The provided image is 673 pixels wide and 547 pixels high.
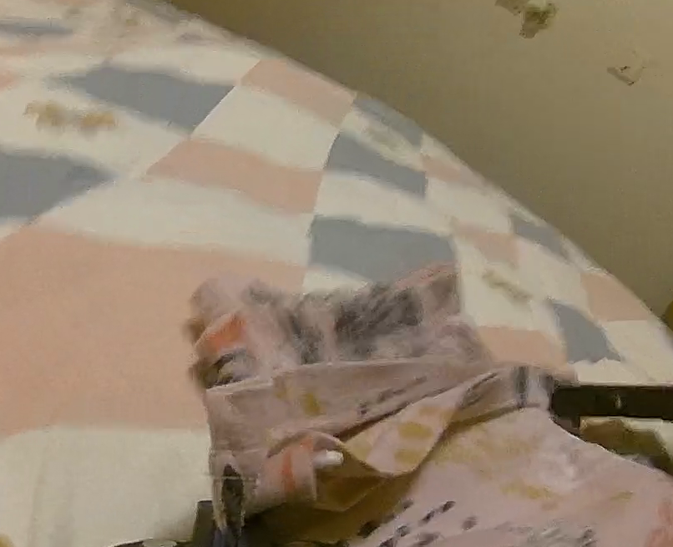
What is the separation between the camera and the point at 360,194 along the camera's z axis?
559 millimetres

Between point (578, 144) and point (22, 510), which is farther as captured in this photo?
point (578, 144)

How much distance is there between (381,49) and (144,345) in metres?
1.918

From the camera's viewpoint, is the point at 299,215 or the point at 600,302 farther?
the point at 600,302

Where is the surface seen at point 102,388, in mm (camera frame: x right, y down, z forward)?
(-73, 35, 180)

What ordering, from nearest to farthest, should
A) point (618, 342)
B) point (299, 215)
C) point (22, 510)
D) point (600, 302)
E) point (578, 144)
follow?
point (22, 510) → point (299, 215) → point (618, 342) → point (600, 302) → point (578, 144)

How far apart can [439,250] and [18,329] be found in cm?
37.2

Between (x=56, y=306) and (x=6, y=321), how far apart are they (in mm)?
21

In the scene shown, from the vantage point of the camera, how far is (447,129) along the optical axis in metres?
1.901

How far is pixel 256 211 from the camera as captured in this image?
1.343 feet

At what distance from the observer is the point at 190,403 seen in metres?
0.193

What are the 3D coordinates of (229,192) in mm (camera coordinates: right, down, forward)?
(-73, -57, 424)

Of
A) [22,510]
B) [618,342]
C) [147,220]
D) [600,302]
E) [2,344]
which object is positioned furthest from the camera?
[600,302]

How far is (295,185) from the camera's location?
0.504 metres

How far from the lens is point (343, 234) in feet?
1.468

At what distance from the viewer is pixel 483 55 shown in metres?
1.814

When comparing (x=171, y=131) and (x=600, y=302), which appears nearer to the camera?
(x=171, y=131)

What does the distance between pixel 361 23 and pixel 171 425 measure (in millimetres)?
1995

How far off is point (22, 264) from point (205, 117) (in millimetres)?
352

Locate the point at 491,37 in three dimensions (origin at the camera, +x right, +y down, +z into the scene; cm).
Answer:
(50.0, -74.2, 179.3)

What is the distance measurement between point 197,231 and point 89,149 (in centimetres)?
11.8

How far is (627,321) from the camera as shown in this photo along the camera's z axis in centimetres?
72.7

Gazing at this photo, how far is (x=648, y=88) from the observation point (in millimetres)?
1611
